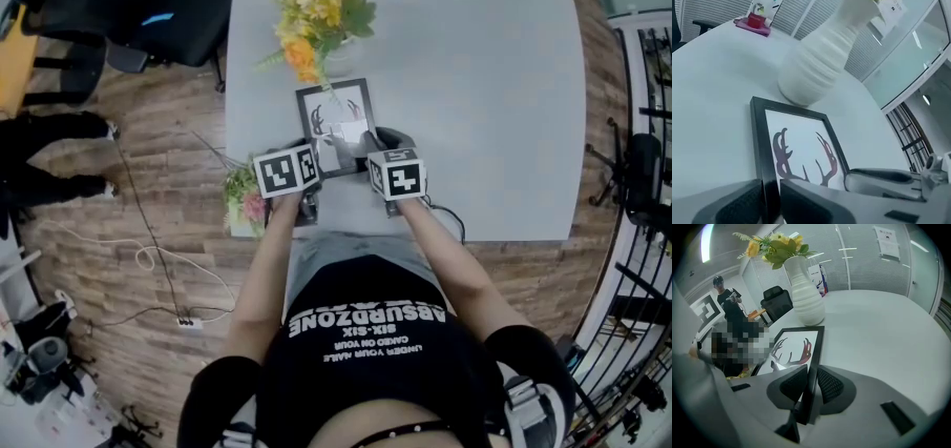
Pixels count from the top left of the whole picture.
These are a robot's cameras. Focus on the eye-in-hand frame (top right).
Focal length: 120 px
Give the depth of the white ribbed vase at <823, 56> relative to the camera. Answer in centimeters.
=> 16.1
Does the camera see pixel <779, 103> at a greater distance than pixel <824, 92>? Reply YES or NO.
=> NO.
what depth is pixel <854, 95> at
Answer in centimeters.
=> 54.3
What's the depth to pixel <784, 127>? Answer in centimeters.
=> 14.5
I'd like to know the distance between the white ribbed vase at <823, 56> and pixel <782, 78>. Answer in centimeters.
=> 7.4
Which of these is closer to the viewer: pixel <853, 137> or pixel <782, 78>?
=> pixel <782, 78>
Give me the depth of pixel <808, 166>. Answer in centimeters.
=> 14.1
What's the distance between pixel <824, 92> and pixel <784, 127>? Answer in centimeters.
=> 9.4
